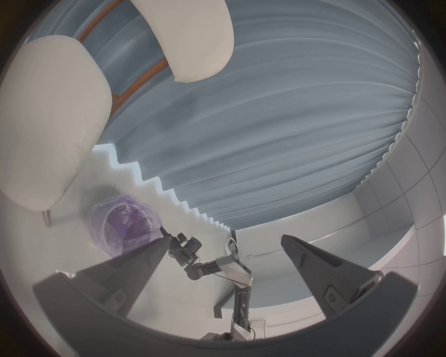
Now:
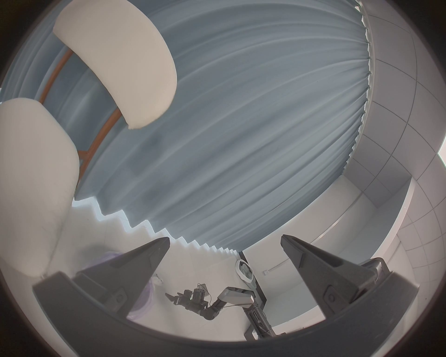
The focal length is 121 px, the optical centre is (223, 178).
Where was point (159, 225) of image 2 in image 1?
[168, 184]
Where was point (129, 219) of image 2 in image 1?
[142, 172]
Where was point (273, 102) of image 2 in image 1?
[314, 97]
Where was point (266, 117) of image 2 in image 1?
[303, 110]
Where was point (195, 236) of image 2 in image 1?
[198, 204]
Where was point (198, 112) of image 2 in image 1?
[239, 83]
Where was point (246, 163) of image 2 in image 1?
[268, 147]
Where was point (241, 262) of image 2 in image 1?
[231, 240]
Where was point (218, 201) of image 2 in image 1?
[231, 176]
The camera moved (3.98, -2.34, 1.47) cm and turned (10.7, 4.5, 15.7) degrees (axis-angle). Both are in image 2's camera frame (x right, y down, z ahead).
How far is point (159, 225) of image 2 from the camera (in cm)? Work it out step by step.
Match in image 1: (168, 184)
Lens distortion: too large to triangulate
Depth by eye ≈ 79.5 cm
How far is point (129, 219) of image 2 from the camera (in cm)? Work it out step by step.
Match in image 1: (142, 172)
Lens distortion: too large to triangulate
Depth by eye ≈ 63.0 cm
